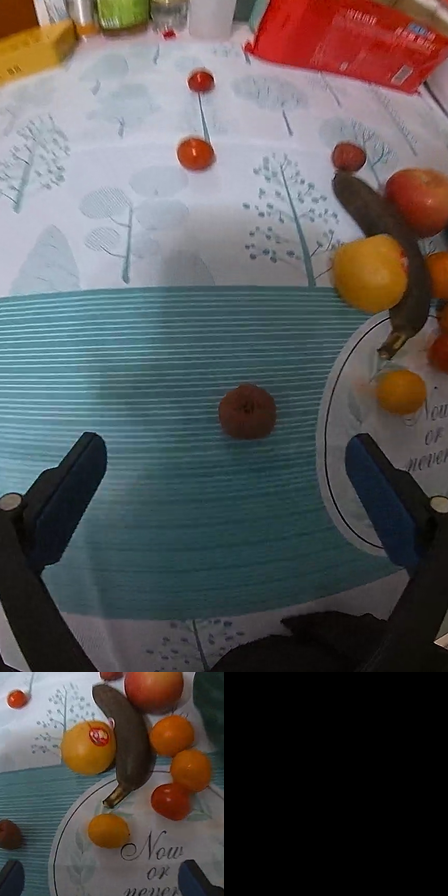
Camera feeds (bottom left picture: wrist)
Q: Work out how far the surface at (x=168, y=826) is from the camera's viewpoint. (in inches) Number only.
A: 8.5
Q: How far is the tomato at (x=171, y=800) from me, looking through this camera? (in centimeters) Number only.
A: 19.7
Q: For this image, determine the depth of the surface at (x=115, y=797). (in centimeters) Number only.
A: 22.6
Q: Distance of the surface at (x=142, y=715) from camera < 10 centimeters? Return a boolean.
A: False
